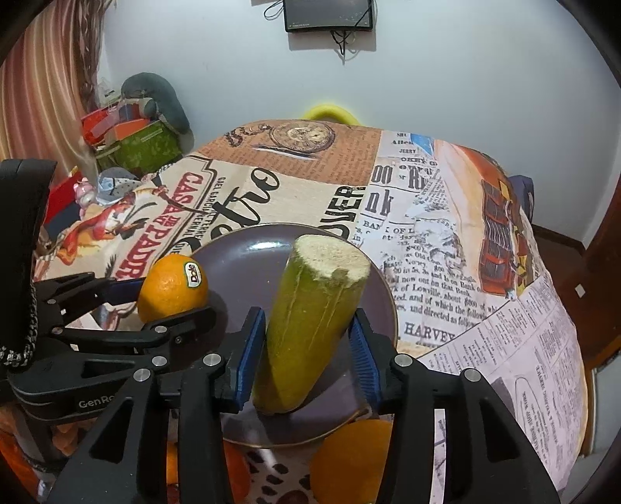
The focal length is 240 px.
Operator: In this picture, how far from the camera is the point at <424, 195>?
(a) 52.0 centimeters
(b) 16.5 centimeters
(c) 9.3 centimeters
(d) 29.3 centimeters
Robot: (d)
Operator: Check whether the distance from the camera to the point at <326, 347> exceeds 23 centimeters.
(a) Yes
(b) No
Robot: (b)
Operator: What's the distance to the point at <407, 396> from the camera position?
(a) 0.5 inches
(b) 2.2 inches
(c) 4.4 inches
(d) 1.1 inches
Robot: (b)
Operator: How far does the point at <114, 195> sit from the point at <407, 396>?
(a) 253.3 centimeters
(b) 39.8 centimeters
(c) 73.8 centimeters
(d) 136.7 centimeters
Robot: (c)
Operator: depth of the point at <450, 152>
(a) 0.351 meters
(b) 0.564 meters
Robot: (a)
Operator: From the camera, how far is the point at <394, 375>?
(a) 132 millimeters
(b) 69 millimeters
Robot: (b)
